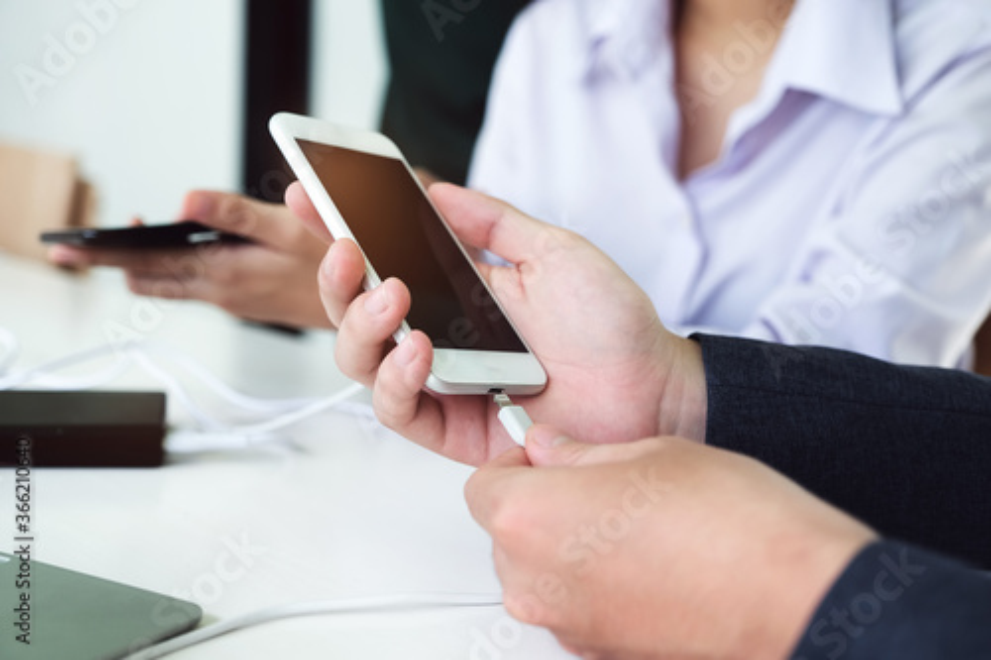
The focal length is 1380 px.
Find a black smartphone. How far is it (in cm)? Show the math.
Location: (143, 236)
Endpoints: (42, 238), (250, 240)
Apparent size = sqrt((250 - 42)**2 + (240 - 238)**2) = 208 px
True size ~ 12.6 cm
Depth = focal length * true size / apparent size = 1380 * 12.6 / 208 = 83.6 cm
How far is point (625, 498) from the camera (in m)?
0.514
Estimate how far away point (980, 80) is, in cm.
111.7
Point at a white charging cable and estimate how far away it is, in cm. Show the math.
Location: (320, 609)
Endpoints: (129, 657), (498, 597)
Apparent size = sqrt((498 - 129)**2 + (657 - 597)**2) = 374 px
True size ~ 15.3 cm
Depth = focal length * true size / apparent size = 1380 * 15.3 / 374 = 56.5 cm
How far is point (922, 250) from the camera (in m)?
1.102
